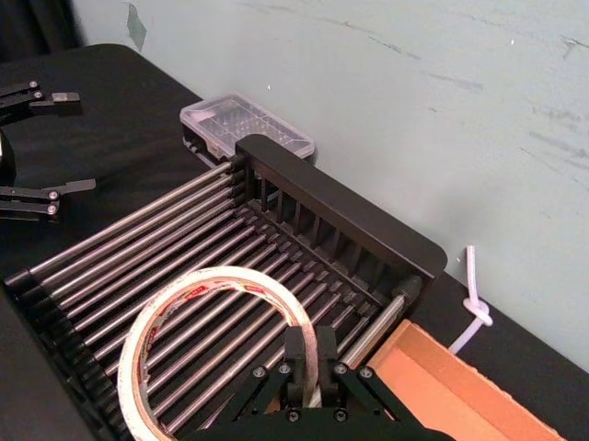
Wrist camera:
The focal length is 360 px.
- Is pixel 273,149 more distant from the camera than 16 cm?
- Yes.
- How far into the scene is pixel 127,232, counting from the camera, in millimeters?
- 293 mm.
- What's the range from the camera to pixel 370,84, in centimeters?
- 33.4 cm.
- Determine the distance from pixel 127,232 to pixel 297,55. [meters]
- 0.250 m.
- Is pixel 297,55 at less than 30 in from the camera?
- Yes.
